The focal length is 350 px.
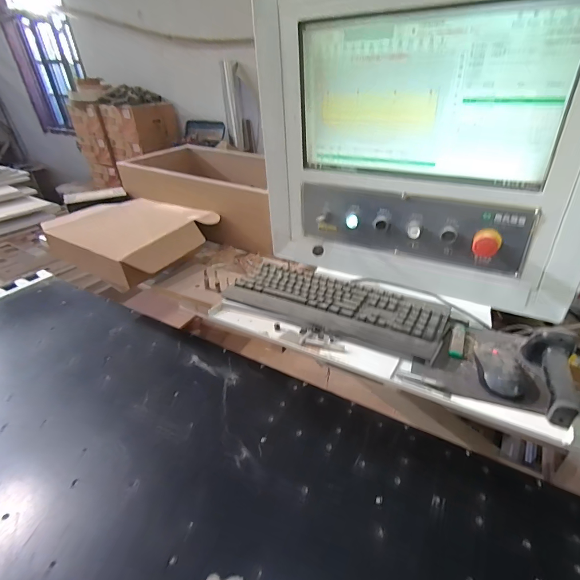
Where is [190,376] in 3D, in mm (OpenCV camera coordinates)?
(-242, 217, 885)

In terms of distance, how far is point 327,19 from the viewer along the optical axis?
0.594 meters

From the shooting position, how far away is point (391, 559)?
51.8 centimetres

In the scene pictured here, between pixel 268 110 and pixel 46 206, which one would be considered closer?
pixel 268 110

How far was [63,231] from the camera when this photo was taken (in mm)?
1123

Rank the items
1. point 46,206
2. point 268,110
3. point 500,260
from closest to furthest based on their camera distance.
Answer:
point 500,260 → point 268,110 → point 46,206

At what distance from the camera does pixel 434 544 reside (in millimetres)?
528

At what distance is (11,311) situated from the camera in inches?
47.45

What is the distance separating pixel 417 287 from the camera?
716mm

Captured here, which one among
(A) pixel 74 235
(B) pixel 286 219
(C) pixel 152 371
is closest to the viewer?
(B) pixel 286 219

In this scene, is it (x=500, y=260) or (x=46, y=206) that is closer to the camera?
(x=500, y=260)

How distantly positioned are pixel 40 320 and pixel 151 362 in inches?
18.24

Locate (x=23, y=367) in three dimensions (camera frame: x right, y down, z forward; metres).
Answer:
(-0.694, 0.206, 0.967)

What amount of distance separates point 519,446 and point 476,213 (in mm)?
1160

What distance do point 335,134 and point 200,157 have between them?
975 millimetres

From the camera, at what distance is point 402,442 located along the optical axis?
2.248ft

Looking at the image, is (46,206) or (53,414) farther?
(46,206)

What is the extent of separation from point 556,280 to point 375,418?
0.439m

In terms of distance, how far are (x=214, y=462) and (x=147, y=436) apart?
0.176 m

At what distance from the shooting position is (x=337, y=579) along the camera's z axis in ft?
1.659

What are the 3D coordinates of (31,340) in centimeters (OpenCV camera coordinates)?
(-74.5, 15.0, 106.9)

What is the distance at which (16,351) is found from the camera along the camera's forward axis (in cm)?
103.8

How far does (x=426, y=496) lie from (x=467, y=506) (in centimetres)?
6.9
